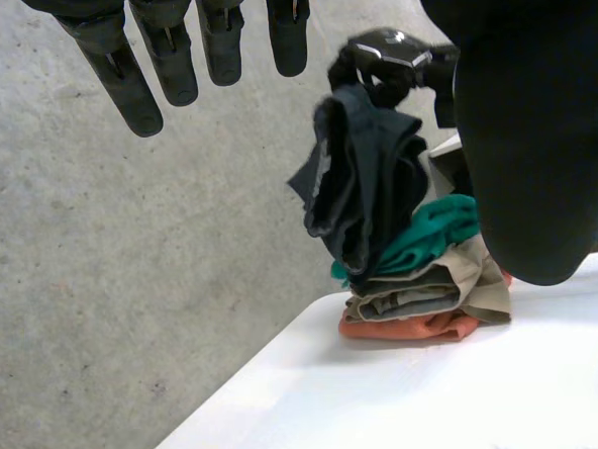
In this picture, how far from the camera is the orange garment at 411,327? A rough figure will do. 55 cm
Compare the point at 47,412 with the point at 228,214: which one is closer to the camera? the point at 47,412
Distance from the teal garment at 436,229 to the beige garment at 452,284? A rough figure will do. 8 cm
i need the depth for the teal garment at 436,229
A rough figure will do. 53 cm
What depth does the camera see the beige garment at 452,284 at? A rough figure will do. 52 cm
